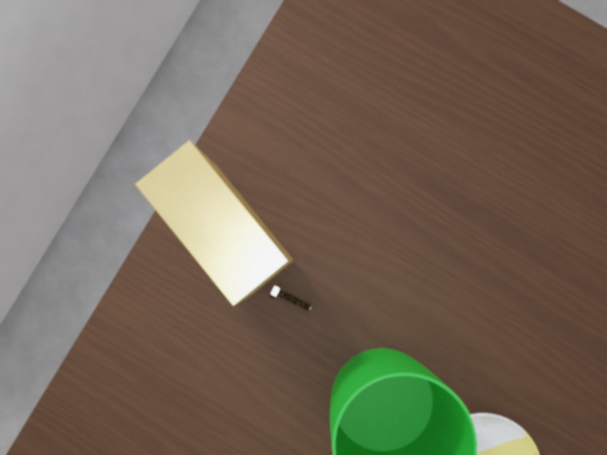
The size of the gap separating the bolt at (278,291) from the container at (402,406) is 7.8 centimetres.
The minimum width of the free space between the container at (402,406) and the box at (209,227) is 13.5 centimetres.
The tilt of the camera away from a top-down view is 3°.
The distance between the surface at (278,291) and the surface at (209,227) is 20.3 centimetres.
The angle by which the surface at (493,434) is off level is 1°.
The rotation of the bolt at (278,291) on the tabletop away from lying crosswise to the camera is 27°.
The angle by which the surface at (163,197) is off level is 0°.
